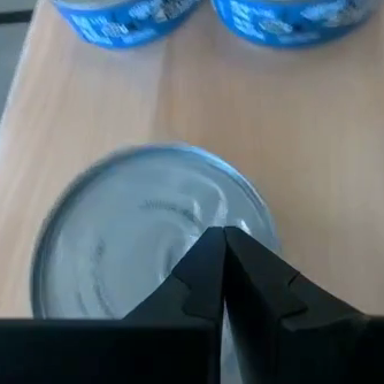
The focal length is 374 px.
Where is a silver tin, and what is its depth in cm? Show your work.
Pixel: (150, 240)
Endpoints: (32, 272), (247, 180)
Size in the image = √((247 - 32)² + (272 - 180)²) = 234 px
True size ≈ 9.4 cm
Depth = focal length × true size / size in the image = 374 × 9.4 / 234 = 15.0 cm
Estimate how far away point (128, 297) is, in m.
0.146
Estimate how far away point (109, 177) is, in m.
0.155
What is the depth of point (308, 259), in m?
0.139
